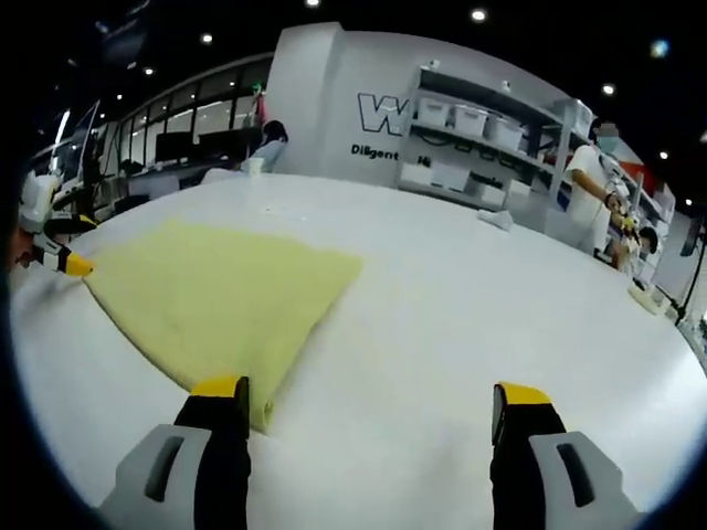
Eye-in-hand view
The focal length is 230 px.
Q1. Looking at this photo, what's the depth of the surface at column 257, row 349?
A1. 136 millimetres.

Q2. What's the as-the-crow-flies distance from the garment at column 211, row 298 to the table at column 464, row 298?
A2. 256 millimetres.

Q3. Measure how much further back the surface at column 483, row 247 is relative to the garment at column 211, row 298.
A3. 262 millimetres.

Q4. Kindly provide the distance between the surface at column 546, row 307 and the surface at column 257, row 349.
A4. 348 millimetres.

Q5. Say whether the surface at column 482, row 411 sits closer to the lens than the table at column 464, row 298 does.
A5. Yes.

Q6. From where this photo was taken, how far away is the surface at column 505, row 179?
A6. 2191 millimetres.

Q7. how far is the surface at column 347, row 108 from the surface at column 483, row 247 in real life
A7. 2497 millimetres.

